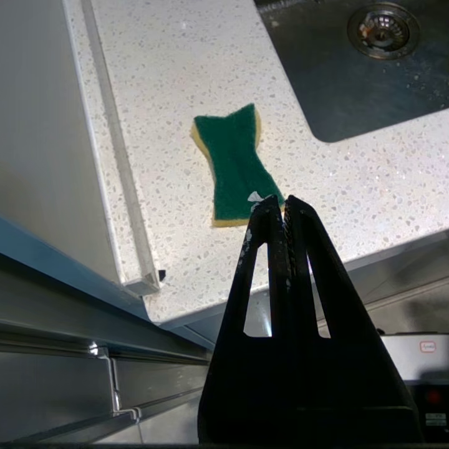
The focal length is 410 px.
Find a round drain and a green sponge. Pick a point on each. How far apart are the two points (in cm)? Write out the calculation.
Round drain: at (381, 27), depth ≈ 66.7 cm
Green sponge: at (223, 135), depth ≈ 34.0 cm
Gap in the image plane ≈ 35.4 cm
Depth gap = 66.7 - 34.0 = 32.7 cm
Straight-line distance = √(gap in the image plane² + depth gap²) = √(35.4² + 32.7²) = 48.2 cm
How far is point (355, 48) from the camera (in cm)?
65.3
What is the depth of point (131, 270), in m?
0.272
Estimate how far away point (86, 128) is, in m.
0.301
